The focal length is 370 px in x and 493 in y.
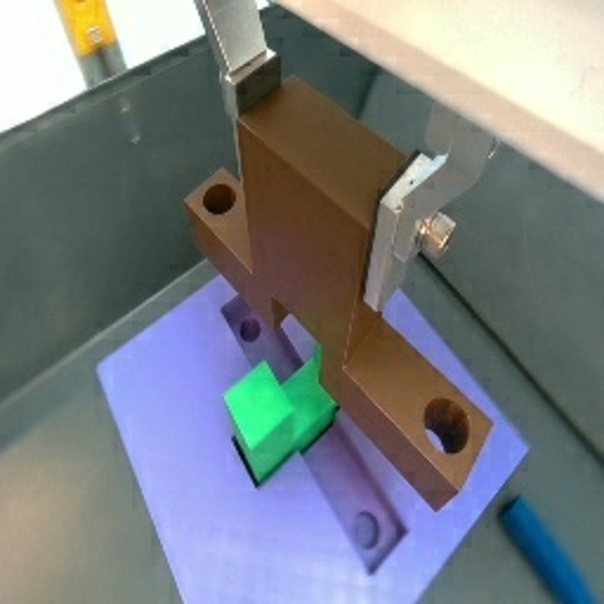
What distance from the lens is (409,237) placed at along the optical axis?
0.354 feet

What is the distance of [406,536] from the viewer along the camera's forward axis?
0.233 m

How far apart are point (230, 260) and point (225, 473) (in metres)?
0.113

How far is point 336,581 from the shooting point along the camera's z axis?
222mm

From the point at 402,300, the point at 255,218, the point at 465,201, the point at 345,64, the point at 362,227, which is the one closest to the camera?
the point at 362,227

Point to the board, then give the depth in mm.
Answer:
(185,425), 260 mm

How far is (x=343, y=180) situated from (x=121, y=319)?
0.303m

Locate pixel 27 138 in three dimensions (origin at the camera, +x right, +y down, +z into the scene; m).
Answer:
(-0.187, -0.086, 0.254)

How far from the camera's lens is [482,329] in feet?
1.177

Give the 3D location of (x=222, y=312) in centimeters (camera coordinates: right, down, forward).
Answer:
(-6.0, 0.7, 30.4)

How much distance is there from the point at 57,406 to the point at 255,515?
202 millimetres

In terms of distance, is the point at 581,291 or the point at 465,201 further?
the point at 465,201

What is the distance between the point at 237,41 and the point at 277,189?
40mm

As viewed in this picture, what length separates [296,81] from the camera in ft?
0.466

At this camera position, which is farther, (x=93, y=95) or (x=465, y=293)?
(x=465, y=293)

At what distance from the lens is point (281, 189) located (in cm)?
13.2

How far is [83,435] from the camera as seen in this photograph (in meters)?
0.307

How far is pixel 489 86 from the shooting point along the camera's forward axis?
0.212ft
